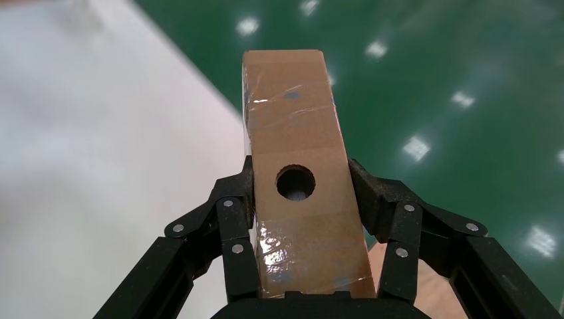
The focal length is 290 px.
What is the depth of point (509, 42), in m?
0.917
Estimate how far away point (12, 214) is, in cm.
51.5
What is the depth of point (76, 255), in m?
0.490
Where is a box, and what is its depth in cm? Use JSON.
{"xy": [312, 255], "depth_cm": 12.6}
